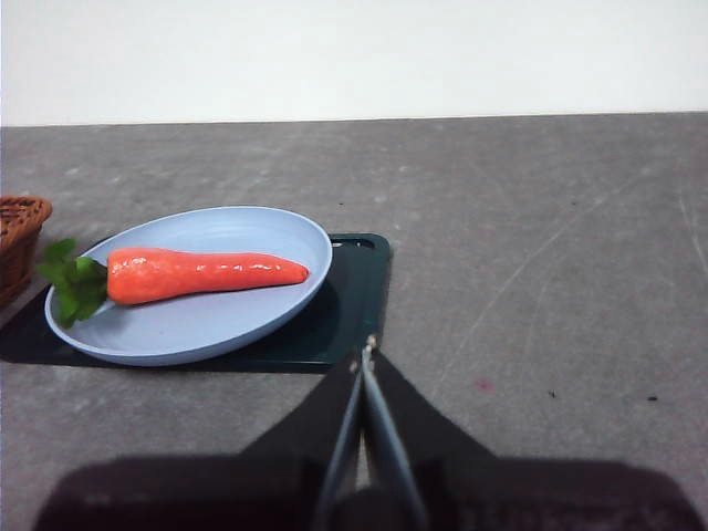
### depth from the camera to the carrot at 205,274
34.9cm.

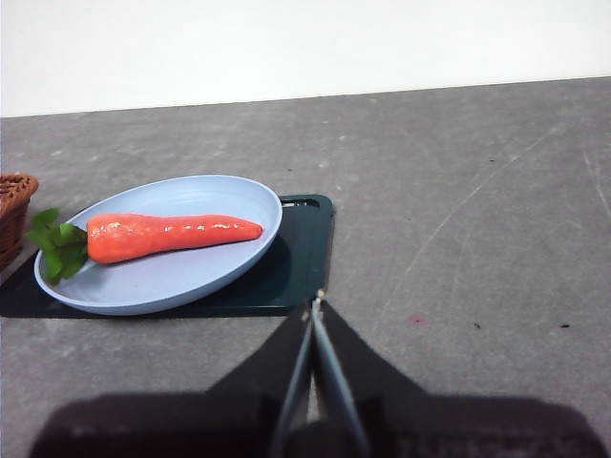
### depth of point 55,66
73.5cm.

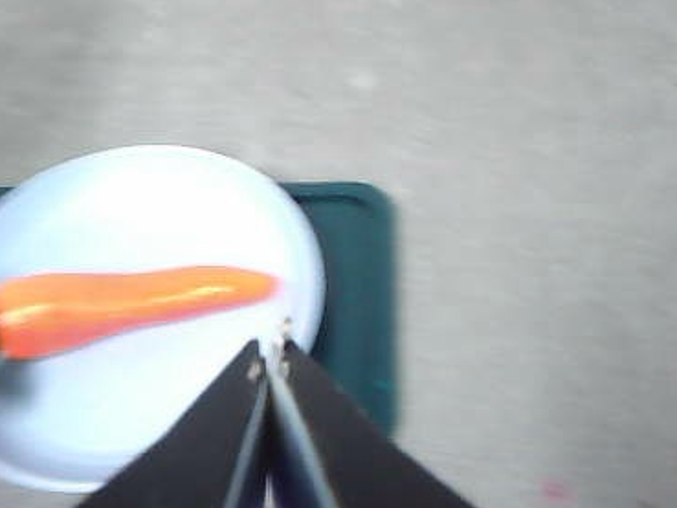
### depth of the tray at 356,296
41.6cm.

